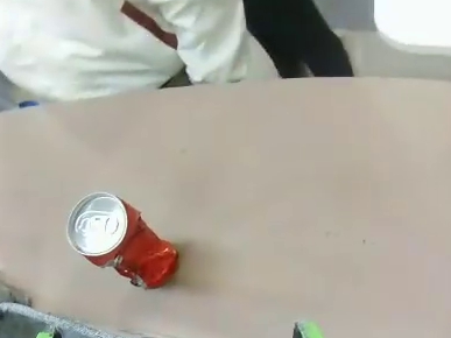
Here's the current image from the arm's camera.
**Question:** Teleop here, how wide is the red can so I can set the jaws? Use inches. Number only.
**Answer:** 1.9

